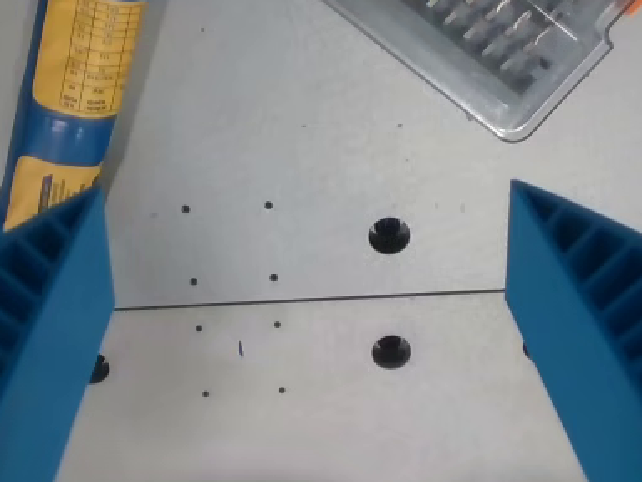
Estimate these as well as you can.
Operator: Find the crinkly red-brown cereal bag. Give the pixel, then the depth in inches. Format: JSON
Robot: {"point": null, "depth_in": null}
Operator: Which of point <351, 46> or point <487, 459> is the shorter distance from the camera? Format: JSON
Robot: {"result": "point <351, 46>"}
Operator: How much distance separates the camera from point <484, 220> in inches? A rough figure will do. Format: JSON
Robot: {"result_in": 18}
Operator: Say whether the table seen at <326, 119> is located less than 9.5 inches from the camera that shot this. Format: JSON
Robot: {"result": false}
